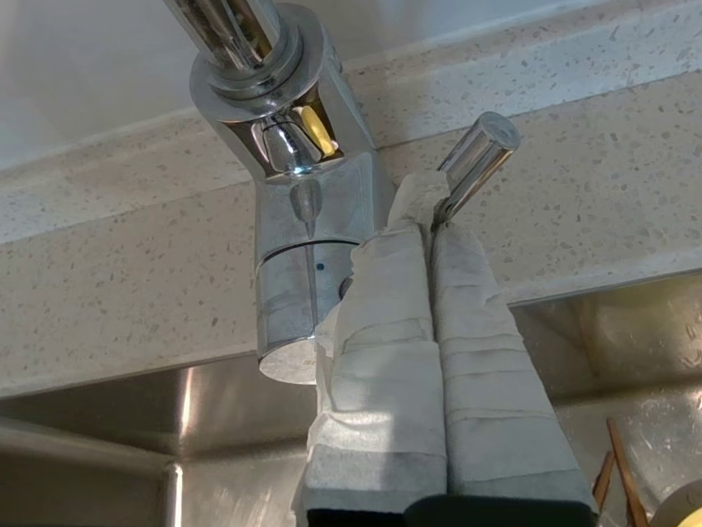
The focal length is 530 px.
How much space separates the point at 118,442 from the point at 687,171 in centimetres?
38.4

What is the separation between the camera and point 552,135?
0.812 ft

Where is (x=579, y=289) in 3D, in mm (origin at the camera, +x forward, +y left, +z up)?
(220, -96, -11)

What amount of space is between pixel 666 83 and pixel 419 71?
0.378ft

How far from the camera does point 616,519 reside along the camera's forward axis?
0.35 meters

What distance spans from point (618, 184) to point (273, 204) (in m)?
0.15

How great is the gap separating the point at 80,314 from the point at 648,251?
10.87 inches

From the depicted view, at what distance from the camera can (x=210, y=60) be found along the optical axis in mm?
166

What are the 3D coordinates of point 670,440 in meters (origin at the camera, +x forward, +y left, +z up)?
(0.359, -0.223, -0.124)

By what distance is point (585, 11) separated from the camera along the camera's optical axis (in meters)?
0.22

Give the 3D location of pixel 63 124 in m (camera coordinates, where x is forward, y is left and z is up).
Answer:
(0.267, 0.142, 0.069)

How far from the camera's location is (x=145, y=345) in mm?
265

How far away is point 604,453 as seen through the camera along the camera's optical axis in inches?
14.47

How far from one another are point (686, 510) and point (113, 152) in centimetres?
41.5

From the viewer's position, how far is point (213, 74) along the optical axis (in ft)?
0.55

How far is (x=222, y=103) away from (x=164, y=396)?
19.0cm

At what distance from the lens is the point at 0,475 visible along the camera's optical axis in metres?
0.32

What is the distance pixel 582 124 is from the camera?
0.24 meters
